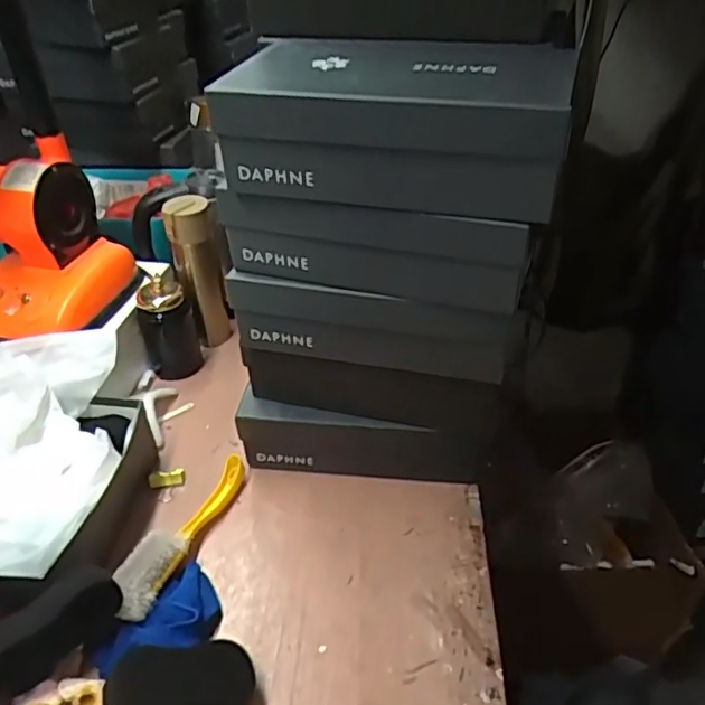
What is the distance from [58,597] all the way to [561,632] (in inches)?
33.82

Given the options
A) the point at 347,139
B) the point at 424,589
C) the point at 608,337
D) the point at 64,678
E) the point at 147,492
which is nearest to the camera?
the point at 347,139

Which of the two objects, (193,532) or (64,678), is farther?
(193,532)

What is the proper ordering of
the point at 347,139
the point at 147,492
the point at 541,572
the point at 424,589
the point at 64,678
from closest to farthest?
the point at 347,139
the point at 64,678
the point at 424,589
the point at 147,492
the point at 541,572

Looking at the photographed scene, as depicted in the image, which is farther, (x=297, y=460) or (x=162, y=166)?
(x=162, y=166)

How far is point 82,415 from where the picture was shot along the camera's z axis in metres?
0.82

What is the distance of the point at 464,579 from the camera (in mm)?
695

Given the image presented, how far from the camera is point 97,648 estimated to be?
0.63 metres

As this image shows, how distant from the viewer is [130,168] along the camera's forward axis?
123.9 cm

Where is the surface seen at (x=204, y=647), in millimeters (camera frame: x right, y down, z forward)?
(-139, 276, 609)

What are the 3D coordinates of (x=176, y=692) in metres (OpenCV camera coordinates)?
(-0.155, 0.298, 0.571)

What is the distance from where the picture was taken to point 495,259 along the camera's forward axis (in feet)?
1.88

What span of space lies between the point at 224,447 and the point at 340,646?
306 millimetres

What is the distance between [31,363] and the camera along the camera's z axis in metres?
0.79

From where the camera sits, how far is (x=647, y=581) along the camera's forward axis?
103.4cm

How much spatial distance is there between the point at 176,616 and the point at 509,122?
0.55 metres

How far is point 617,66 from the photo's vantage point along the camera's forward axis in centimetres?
96.3

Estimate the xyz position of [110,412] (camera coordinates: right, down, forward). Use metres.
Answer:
(-0.305, 0.075, 0.818)

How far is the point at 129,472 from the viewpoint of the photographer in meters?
0.78

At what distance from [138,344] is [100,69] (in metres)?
0.49

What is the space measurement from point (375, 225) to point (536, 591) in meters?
0.76

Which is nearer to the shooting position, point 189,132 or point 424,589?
point 424,589

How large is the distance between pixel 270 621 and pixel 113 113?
0.92 metres
